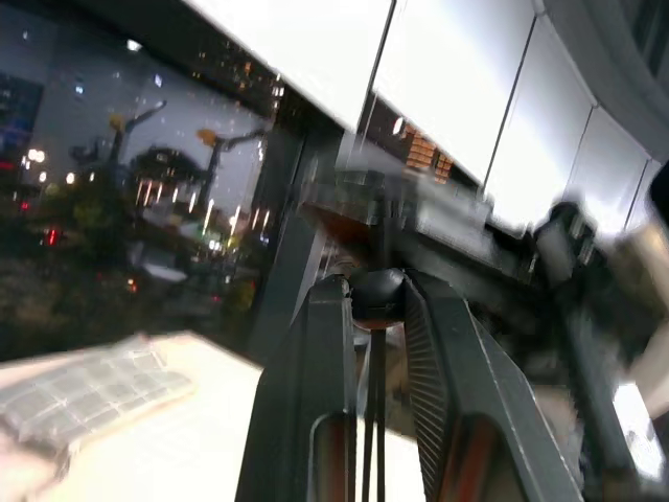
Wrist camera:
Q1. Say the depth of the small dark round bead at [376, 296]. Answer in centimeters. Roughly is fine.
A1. That's 10 cm.

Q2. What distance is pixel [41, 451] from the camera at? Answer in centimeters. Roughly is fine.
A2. That's 38 cm.

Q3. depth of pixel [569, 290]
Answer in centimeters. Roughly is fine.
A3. Depth: 11 cm.

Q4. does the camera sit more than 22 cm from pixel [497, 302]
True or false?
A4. False.

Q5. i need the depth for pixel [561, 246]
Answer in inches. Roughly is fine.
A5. Looks like 4 in.

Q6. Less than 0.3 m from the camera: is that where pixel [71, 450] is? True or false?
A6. False.

